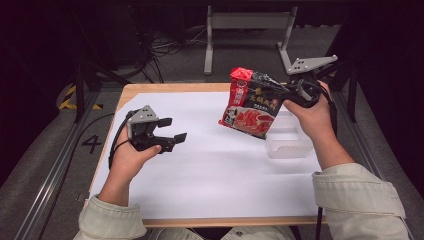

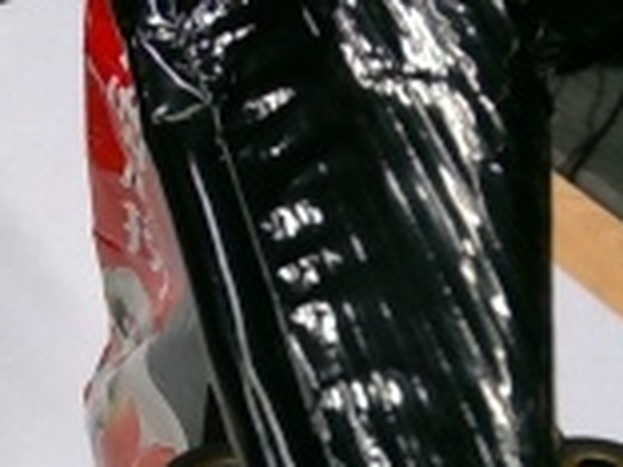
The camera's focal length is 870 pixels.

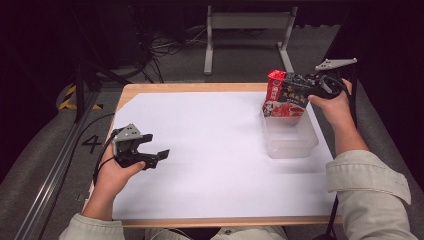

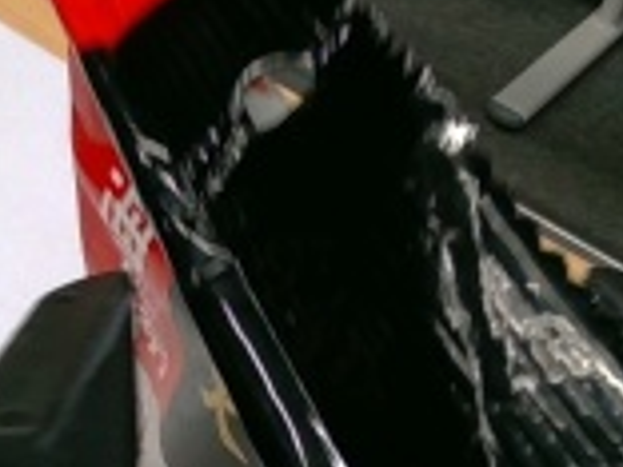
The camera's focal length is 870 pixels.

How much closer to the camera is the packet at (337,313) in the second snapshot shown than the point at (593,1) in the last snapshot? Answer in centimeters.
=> 164.6cm.
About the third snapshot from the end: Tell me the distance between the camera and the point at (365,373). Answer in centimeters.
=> 6.5cm.
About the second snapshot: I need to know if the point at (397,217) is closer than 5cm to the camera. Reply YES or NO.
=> NO.
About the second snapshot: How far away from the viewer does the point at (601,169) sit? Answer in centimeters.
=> 155.6cm.
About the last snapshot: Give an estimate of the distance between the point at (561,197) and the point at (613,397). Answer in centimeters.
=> 133.9cm.
